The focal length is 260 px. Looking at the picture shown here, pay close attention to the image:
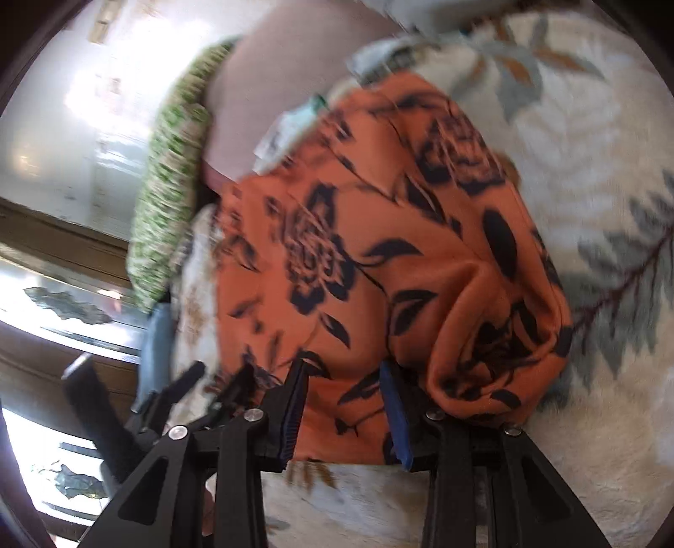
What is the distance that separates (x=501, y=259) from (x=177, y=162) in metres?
0.517

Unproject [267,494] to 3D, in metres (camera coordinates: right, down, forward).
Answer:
(-0.070, 0.187, 0.185)

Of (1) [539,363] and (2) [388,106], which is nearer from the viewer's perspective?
(1) [539,363]

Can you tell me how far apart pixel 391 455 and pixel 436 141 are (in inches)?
6.49

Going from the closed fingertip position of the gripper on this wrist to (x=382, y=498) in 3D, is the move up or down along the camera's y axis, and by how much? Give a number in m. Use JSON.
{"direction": "down", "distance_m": 0.082}

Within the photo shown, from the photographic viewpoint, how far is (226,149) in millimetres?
394

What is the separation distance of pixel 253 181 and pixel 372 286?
0.598 feet

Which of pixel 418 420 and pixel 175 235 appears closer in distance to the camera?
pixel 418 420

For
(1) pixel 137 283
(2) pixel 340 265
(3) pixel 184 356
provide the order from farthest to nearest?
(1) pixel 137 283 > (3) pixel 184 356 > (2) pixel 340 265

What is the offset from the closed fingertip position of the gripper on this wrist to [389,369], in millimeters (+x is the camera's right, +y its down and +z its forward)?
(18, -7, -27)

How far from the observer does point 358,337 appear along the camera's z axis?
0.383 feet

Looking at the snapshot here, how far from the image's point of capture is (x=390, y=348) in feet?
0.356

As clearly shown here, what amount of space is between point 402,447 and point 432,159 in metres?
0.136

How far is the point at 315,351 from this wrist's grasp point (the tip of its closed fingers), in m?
0.017

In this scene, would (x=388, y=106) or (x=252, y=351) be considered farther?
(x=252, y=351)

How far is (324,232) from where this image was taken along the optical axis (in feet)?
0.461

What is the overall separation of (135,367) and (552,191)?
1.396 m

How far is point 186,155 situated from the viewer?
0.363 meters

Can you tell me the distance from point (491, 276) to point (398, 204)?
0.177 feet

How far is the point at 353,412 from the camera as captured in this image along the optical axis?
11.3cm

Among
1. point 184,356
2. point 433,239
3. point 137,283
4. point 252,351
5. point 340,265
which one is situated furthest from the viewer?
point 137,283

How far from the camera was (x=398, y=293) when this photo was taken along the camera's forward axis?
0.337 ft

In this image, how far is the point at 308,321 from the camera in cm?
14.0

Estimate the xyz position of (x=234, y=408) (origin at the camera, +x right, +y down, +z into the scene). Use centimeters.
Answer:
(-7.4, 7.7, 15.5)

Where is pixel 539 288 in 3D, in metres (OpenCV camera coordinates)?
(0.077, -0.003, 0.079)

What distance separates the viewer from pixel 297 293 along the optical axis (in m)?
0.151

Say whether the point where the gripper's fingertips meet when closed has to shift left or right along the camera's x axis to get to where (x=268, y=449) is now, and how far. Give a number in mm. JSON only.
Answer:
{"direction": "left", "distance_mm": 22}
